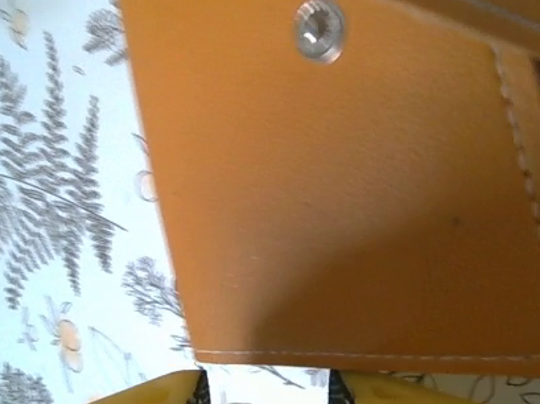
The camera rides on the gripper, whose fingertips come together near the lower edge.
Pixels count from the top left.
### What is the distance between the camera and the card holder located at (366, 209) (mm)?
77

### Gripper needs to face the card holder located at (366, 209). What's the shift across and up/down (mm)? Use signs: + is right and up.
[14, 37]

